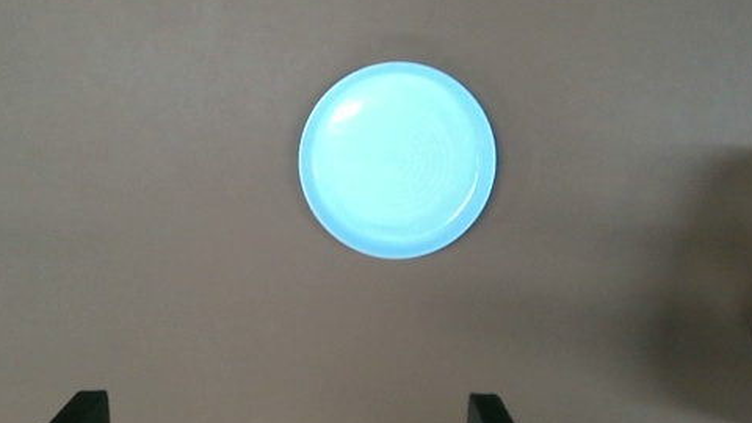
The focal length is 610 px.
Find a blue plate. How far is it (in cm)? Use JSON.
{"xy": [397, 159], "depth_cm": 58.7}
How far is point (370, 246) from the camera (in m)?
0.595
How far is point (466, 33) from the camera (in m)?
0.574
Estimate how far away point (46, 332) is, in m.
0.660
